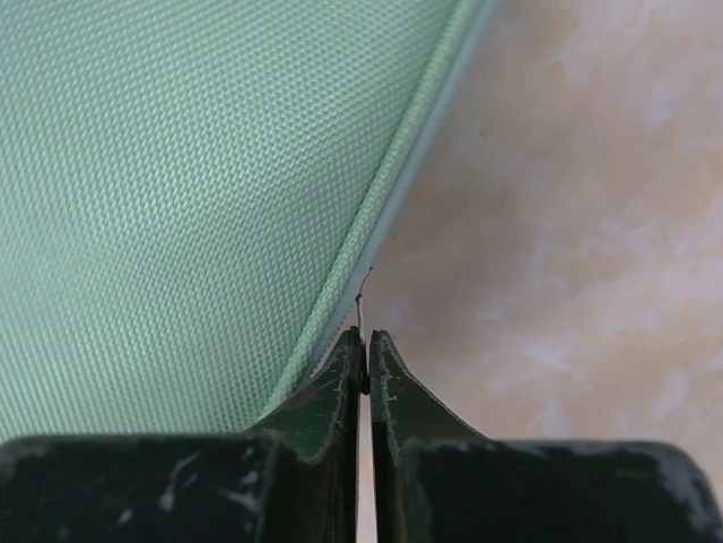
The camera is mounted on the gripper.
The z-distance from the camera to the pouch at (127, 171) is 13.7 centimetres.
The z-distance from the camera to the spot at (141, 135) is 13.6 centimetres.
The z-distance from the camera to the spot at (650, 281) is 20.9 centimetres.
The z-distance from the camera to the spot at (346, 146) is 13.0 centimetres.
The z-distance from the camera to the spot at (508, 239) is 20.4 centimetres.
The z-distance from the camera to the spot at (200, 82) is 13.3 centimetres.
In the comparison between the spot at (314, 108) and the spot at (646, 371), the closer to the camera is the spot at (314, 108).
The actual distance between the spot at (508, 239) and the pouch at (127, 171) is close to 14.5 centimetres.
